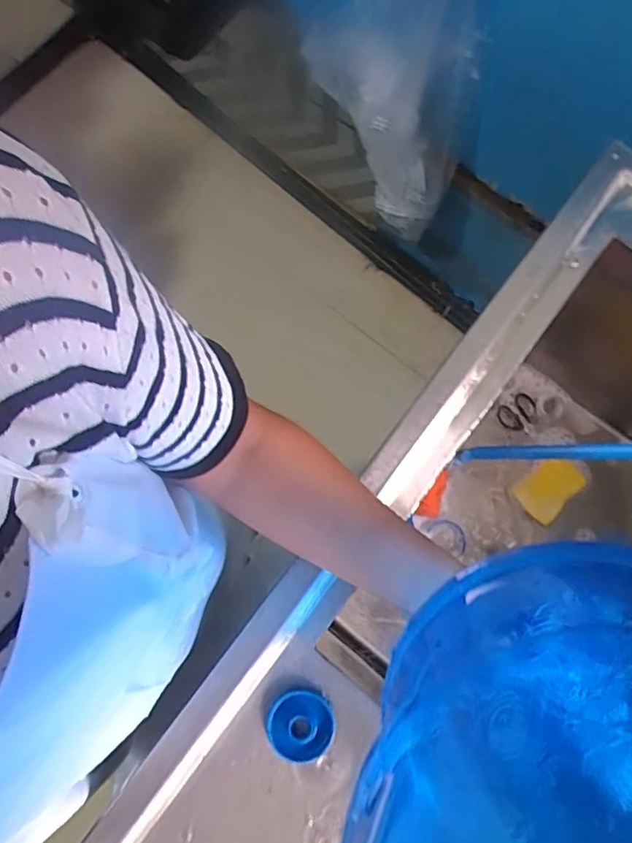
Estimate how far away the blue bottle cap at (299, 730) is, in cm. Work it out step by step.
Endpoints: (299, 687), (299, 764)
True span ≈ 6.6 cm
Span in the image = 764 − 687 = 77 px
Focal length ≈ 550 px
Depth = focal length × true span / span in the image = 550 × 6.6 / 77 = 47.1 cm
